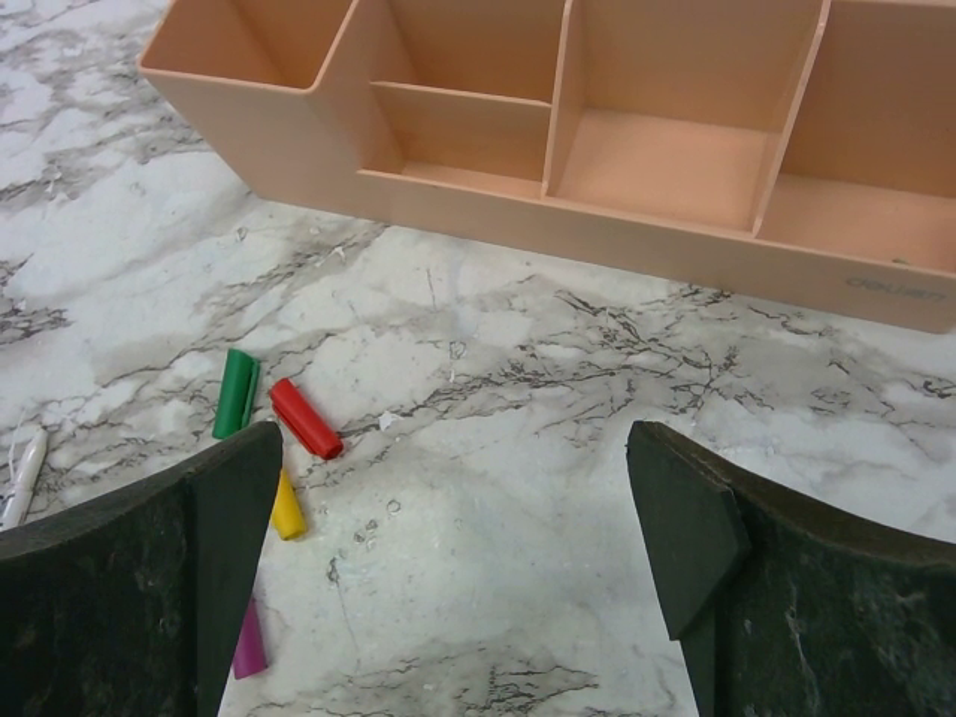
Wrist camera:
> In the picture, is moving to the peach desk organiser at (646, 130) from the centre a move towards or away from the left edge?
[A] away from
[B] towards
A
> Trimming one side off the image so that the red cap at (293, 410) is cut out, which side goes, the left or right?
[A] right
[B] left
B
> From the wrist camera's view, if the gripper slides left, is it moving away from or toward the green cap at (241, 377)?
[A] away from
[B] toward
B
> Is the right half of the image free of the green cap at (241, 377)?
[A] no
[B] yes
B
